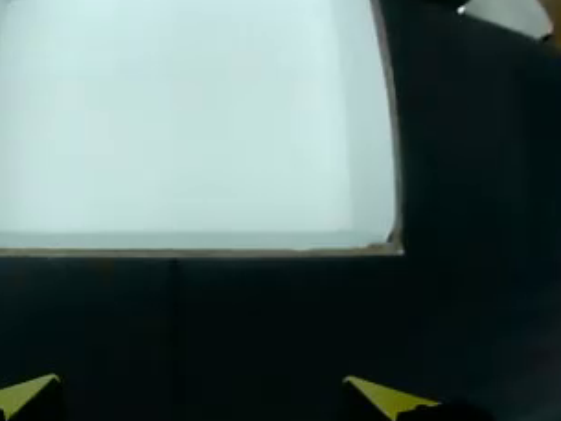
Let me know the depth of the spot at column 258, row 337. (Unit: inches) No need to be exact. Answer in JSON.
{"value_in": 14}
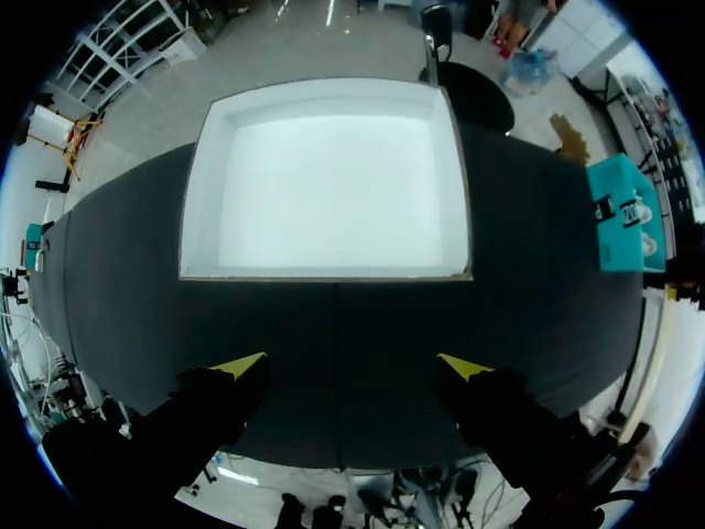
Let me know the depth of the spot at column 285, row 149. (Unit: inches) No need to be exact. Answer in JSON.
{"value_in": 14}
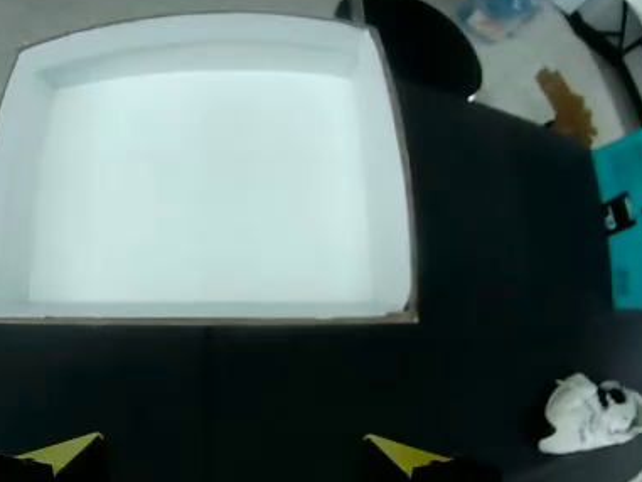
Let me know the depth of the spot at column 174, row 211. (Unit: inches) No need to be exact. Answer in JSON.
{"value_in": 13}
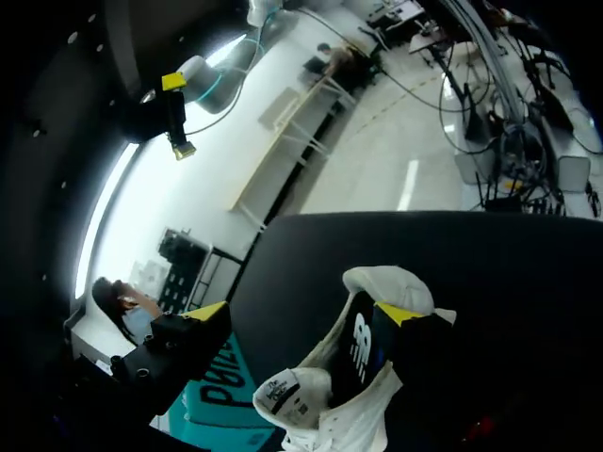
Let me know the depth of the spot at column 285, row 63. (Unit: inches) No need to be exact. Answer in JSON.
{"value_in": 116}
